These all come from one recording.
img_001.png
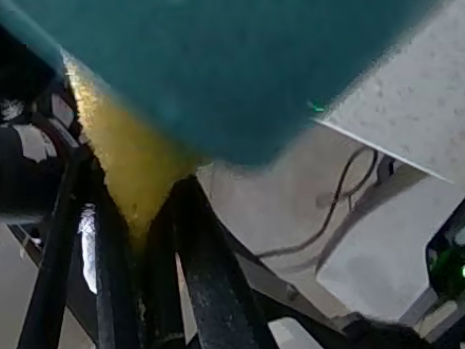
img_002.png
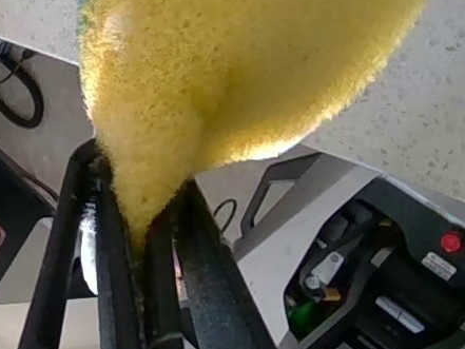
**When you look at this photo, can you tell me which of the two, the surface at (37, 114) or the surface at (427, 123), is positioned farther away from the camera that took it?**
The surface at (37, 114).

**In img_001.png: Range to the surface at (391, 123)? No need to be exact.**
Around 36 centimeters.

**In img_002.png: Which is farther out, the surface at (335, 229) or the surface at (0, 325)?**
The surface at (335, 229).

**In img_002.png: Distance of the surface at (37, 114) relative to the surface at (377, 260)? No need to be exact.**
Around 112 centimeters.

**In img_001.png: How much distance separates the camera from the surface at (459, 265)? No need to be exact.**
Around 112 centimeters.

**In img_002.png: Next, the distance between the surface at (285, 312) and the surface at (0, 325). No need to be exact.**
Around 89 centimeters.

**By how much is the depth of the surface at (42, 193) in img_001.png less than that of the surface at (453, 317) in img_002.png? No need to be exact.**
52 centimeters.

